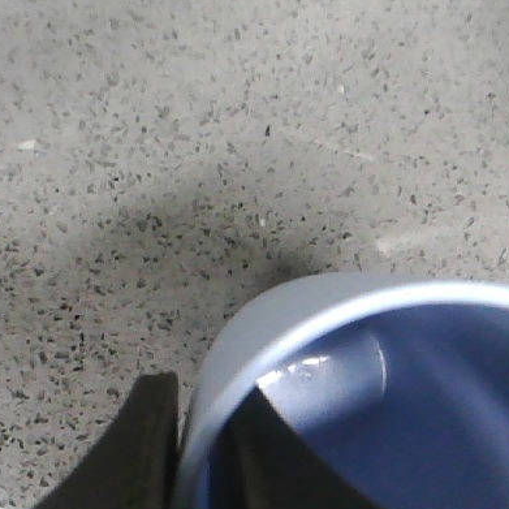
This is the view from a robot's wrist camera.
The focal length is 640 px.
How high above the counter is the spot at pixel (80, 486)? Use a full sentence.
Relative to the counter, the height of the spot at pixel (80, 486) is 0.107 m.
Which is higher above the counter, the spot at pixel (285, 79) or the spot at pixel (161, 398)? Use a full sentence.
Of the spot at pixel (285, 79) and the spot at pixel (161, 398), the spot at pixel (161, 398) is higher.
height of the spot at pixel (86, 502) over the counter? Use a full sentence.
Measured up from the counter, the spot at pixel (86, 502) is at 0.112 m.
